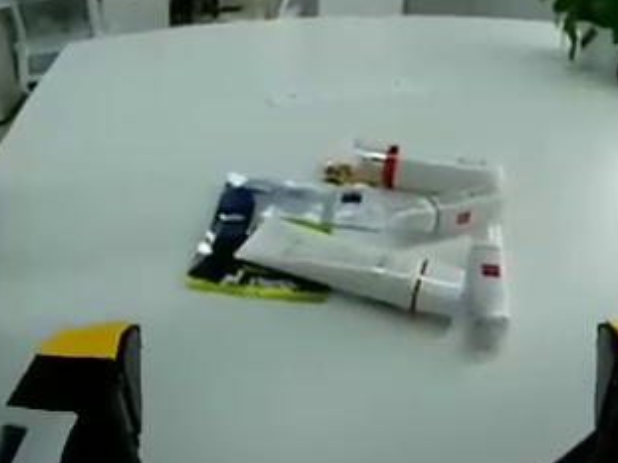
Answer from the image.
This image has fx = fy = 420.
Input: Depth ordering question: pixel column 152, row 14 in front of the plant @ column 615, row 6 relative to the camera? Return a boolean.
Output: false
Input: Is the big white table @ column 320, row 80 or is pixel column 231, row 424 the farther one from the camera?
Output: Probably the big white table @ column 320, row 80.
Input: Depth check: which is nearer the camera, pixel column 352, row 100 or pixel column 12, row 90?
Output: Pixel column 352, row 100 is nearer.
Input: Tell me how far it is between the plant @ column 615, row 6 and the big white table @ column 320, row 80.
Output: Around 75.7 centimetres, point to point.
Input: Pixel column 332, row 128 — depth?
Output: It's about 57.3 centimetres away.
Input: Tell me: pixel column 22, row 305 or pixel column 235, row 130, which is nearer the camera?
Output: Pixel column 22, row 305 is closest.
